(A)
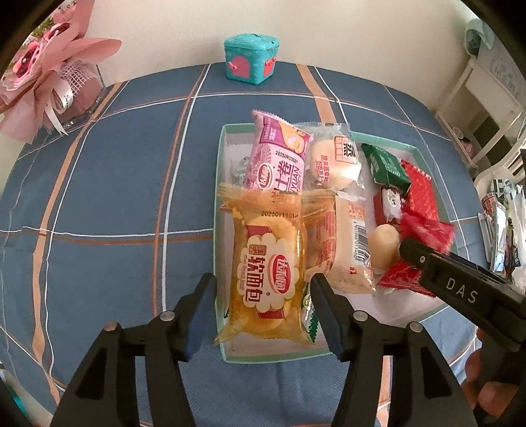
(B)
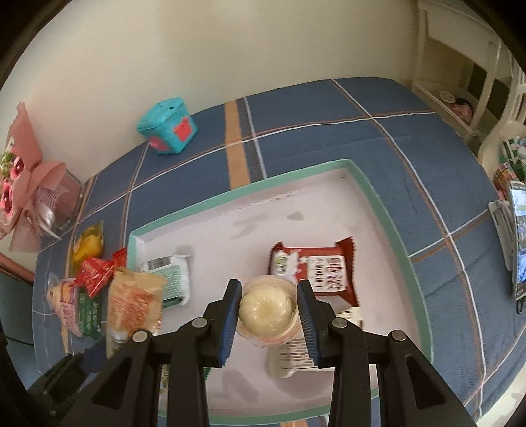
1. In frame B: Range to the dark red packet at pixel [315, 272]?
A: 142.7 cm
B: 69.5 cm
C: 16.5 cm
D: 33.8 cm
C
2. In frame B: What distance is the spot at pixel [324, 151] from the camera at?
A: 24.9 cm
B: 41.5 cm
A
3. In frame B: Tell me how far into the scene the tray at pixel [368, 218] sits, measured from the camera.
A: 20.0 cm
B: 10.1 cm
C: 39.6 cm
A
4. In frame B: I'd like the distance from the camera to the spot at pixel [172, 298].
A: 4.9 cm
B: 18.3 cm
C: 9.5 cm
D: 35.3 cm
B
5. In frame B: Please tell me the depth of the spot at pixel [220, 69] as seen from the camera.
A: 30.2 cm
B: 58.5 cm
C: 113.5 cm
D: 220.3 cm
A
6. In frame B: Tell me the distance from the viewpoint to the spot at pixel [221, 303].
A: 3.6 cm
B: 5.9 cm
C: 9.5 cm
C
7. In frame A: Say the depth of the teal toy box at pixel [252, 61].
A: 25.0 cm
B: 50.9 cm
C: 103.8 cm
A
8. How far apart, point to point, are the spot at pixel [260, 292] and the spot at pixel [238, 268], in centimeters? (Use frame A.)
1.8 cm
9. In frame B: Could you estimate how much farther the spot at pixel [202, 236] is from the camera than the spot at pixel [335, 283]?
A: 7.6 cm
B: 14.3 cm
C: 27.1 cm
A
